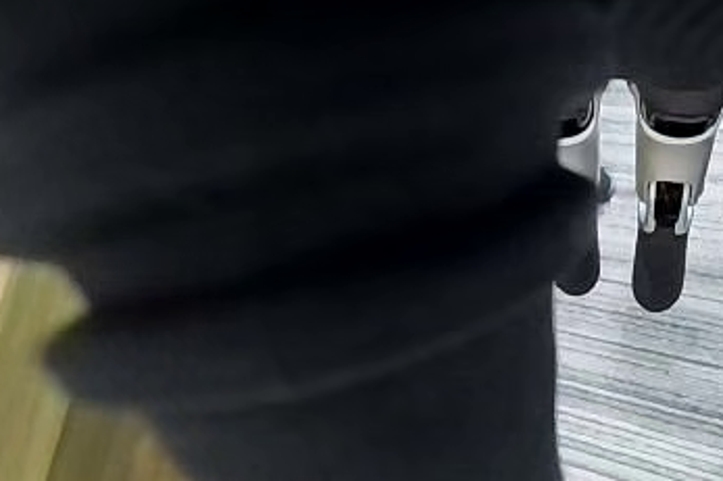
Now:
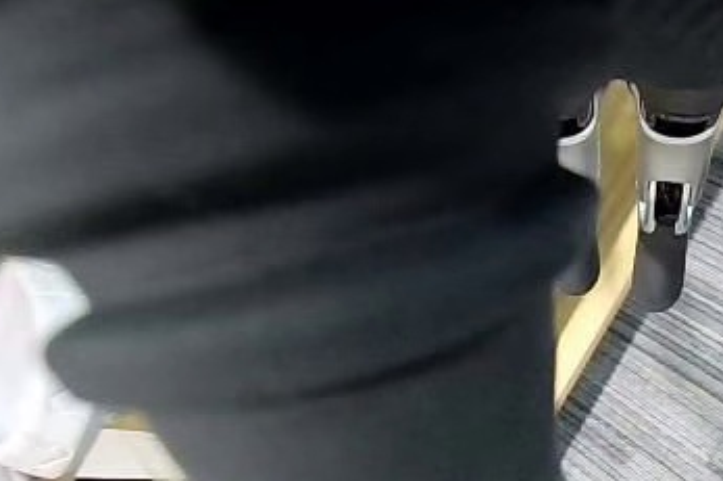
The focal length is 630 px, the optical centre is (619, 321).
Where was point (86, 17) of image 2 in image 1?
on the gripper
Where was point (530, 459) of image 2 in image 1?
on the gripper
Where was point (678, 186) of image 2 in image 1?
on the gripper
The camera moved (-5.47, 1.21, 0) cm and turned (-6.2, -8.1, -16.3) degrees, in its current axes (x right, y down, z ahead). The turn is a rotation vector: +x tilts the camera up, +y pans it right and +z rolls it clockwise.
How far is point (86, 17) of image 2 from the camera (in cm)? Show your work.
Match in image 1: it moves with the camera, so can't triangulate
Depth by eye ≈ 3.9 cm
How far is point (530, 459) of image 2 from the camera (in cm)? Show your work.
Match in image 1: it moves with the camera, so can't triangulate
Depth by eye ≈ 6.7 cm
